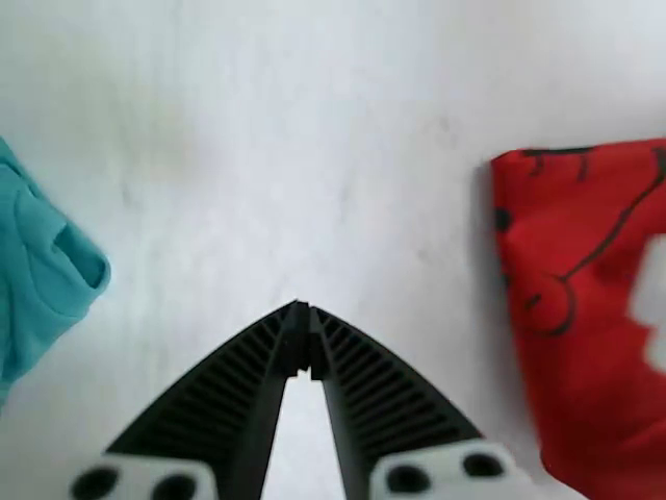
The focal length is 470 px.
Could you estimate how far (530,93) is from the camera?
171 mm

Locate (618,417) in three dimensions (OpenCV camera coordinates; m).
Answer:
(0.115, 0.067, 0.184)

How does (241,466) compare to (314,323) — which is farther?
(314,323)

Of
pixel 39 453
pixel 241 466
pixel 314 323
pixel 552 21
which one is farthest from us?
pixel 39 453

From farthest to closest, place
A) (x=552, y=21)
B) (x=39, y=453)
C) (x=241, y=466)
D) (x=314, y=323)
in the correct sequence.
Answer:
1. (x=39, y=453)
2. (x=552, y=21)
3. (x=314, y=323)
4. (x=241, y=466)

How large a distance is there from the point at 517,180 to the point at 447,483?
4.93 inches

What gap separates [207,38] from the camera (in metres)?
0.16

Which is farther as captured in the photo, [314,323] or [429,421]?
[314,323]

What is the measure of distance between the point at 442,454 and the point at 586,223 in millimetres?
132

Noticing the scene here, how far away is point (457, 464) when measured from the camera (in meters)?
0.07

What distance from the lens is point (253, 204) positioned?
17.8 centimetres

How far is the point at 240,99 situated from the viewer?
167 millimetres

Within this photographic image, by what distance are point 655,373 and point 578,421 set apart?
34 mm

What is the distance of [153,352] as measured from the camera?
0.19m

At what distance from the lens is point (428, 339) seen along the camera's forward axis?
194mm

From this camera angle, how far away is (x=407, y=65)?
0.542 feet

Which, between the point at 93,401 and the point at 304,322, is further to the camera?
the point at 93,401

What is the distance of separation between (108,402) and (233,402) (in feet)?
0.44

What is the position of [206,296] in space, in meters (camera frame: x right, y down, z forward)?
(-0.046, 0.021, 0.189)

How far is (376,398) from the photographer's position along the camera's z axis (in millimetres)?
95

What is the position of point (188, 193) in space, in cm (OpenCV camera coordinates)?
(-5.0, -1.9, 17.6)

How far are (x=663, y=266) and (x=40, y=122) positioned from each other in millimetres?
233

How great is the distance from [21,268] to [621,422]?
22.9 cm
